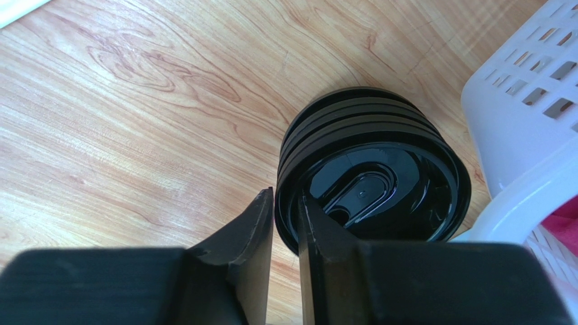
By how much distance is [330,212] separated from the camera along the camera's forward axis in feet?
0.52

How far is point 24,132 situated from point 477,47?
269mm

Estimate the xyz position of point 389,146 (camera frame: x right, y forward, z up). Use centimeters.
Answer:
(4.5, 12.5, 0.7)

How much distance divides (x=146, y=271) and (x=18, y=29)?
0.600 ft

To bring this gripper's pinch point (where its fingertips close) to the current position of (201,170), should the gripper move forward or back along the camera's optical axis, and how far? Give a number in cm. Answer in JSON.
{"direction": "forward", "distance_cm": 4.9}

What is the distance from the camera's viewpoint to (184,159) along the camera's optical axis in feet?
0.63

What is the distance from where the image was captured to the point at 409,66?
15.7 centimetres

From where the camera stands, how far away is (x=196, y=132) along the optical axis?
0.594ft

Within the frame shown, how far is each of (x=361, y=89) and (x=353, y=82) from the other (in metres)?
0.01

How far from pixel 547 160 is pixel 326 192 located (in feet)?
0.32

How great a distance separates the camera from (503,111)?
11.4 centimetres

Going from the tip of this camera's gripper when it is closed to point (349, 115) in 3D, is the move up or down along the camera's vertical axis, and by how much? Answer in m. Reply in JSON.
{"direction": "up", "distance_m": 0.038}

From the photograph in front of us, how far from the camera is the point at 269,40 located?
0.15m

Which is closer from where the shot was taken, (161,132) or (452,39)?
(452,39)

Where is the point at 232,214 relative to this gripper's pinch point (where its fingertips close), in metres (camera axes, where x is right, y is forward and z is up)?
(-0.040, 0.073, -0.024)

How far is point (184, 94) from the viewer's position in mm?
166

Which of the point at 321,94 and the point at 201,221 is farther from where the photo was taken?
the point at 201,221

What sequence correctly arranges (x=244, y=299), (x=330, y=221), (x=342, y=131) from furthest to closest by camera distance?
(x=342, y=131), (x=330, y=221), (x=244, y=299)

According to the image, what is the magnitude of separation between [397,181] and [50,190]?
0.24 m

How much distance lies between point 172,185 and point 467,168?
0.20 m

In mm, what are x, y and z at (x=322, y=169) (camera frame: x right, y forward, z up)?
(19, 145, -4)

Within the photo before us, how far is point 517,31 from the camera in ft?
0.47

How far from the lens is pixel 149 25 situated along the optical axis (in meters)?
0.14

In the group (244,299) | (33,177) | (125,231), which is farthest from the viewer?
(125,231)

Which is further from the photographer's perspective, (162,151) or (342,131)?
(162,151)

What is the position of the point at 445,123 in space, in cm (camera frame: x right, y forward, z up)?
(9.7, 17.6, 2.3)

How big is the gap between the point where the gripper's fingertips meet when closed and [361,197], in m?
0.04
